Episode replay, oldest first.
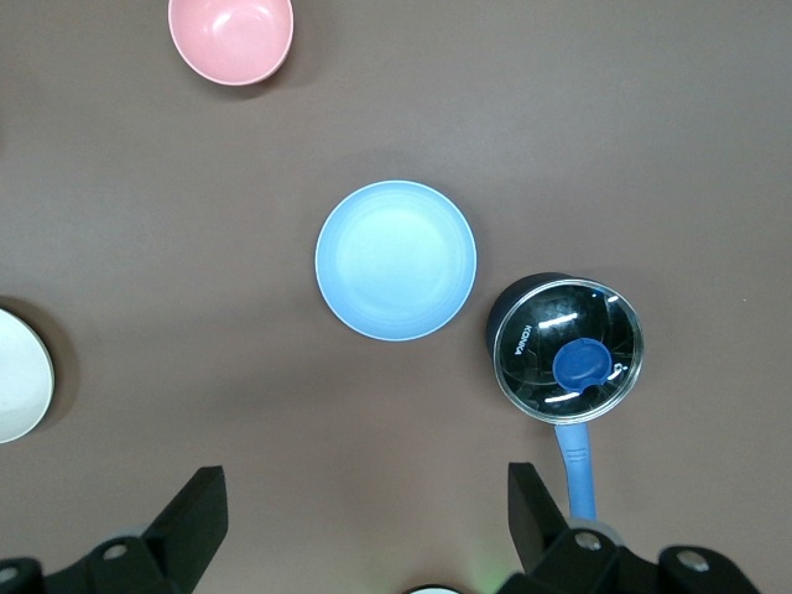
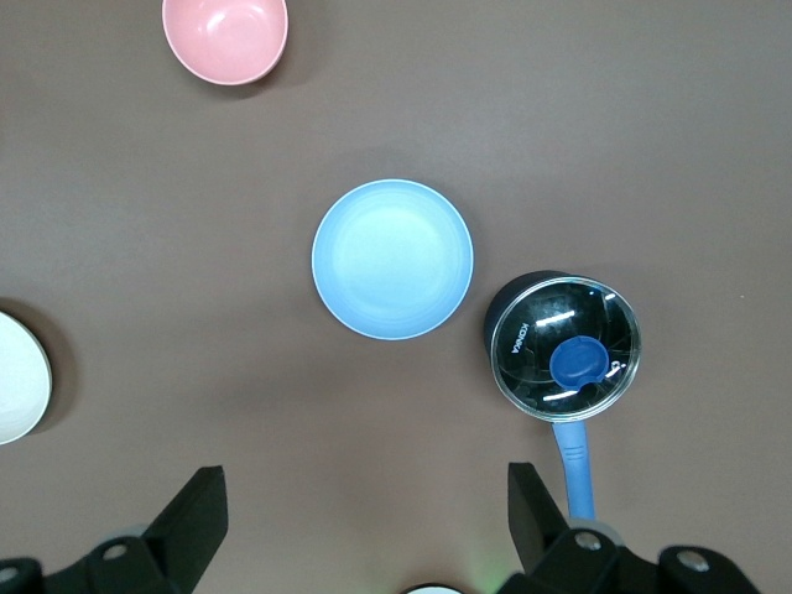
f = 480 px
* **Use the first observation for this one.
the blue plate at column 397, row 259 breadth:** 201 millimeters
